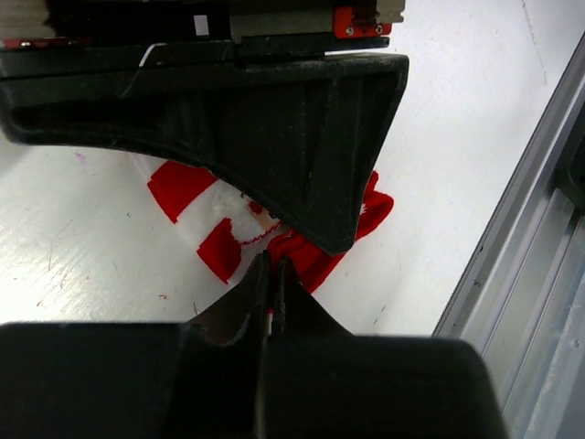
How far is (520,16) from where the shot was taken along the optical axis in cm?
25.7

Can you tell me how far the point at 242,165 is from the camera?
10.4cm

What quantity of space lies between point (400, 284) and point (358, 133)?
4.03 inches

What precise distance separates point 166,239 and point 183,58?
9.2 cm

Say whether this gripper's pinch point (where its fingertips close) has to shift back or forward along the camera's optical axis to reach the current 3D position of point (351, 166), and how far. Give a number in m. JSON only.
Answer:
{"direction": "back", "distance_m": 0.027}

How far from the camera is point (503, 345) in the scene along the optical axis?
0.21m

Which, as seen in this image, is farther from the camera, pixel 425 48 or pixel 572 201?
pixel 572 201

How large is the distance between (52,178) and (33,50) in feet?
0.29

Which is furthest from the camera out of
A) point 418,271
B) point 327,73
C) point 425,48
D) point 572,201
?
point 572,201

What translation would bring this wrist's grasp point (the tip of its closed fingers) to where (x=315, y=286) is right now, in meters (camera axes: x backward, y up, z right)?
(-0.011, -0.011, 0.017)

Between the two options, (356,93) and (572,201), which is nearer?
(356,93)

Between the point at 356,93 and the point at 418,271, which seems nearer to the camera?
the point at 356,93

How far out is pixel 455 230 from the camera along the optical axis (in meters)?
0.21

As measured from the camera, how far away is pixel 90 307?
137mm

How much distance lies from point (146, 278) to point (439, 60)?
0.689 feet

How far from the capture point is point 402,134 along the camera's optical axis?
20.3 centimetres

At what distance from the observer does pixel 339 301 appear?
0.17 metres

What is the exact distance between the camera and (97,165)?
0.14 m

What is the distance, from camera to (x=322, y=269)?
15.7 cm

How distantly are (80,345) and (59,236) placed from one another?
124 millimetres

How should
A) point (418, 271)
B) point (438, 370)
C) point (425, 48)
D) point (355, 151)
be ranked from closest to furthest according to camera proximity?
point (438, 370) → point (355, 151) → point (418, 271) → point (425, 48)

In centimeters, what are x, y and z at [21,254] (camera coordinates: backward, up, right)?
(-13.1, -1.2, -10.0)

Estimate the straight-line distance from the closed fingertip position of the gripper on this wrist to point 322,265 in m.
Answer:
0.02

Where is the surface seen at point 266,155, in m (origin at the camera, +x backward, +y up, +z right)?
(-0.106, 0.020, -0.007)

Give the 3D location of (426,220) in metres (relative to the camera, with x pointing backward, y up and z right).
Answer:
(-0.201, 0.001, 0.076)

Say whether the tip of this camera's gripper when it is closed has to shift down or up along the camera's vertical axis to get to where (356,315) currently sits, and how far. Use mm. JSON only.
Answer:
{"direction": "down", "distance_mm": 29}

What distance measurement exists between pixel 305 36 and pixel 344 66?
12 millimetres
